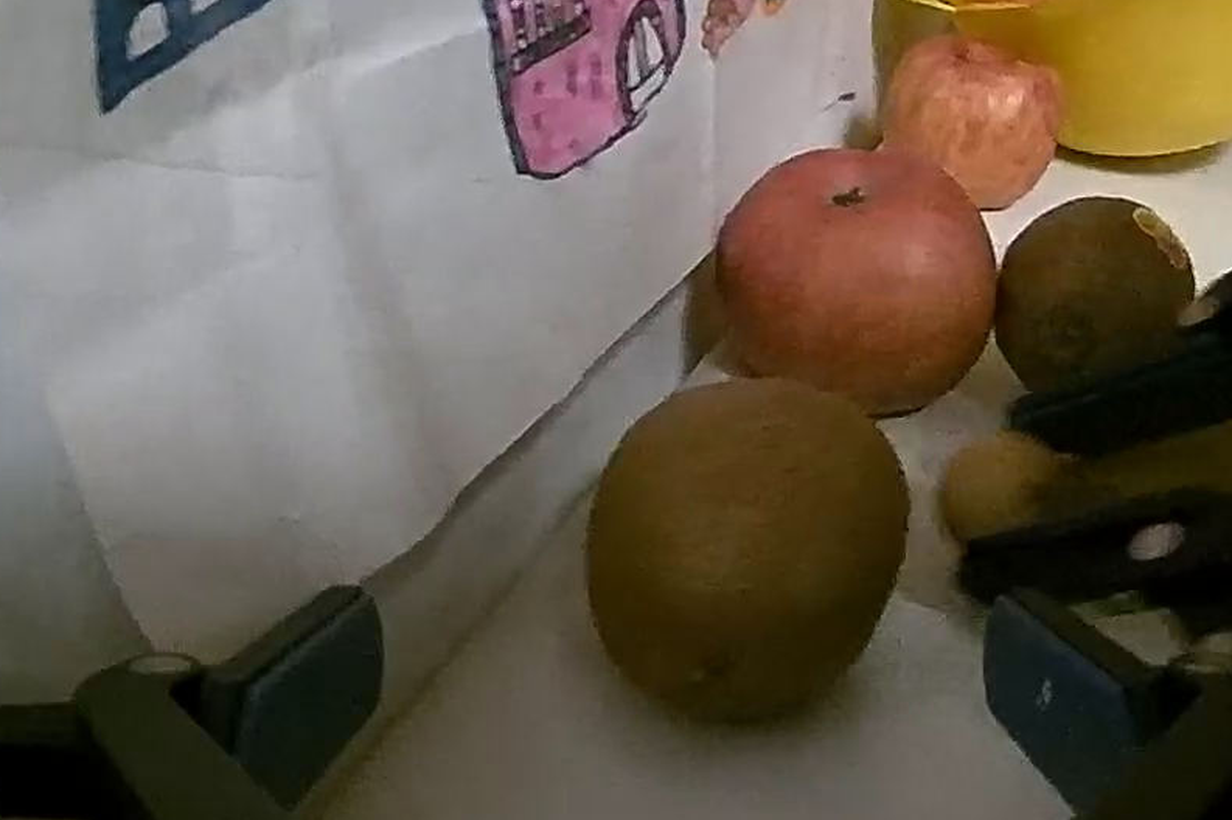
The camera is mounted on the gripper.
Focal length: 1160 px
### To spot the yellow bowl near column 1220, row 8 near the end of an edge-to-edge sweep of the photo, should the sweep begin at the left or right edge?
(A) left (B) right
A

### Which direction, left or right, would you tug the yellow bowl near column 1220, row 8 to get it farther from the middle of the image?
(A) left (B) right
B

